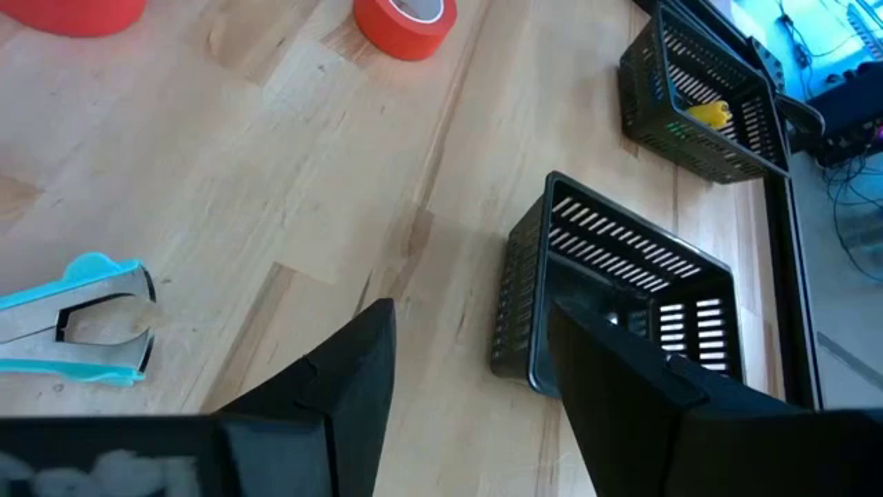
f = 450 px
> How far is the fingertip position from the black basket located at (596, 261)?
200 mm
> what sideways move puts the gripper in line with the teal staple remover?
left by 127 mm
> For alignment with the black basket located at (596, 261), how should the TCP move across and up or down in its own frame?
right by 90 mm and down by 55 mm
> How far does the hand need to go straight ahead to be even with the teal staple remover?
43 mm
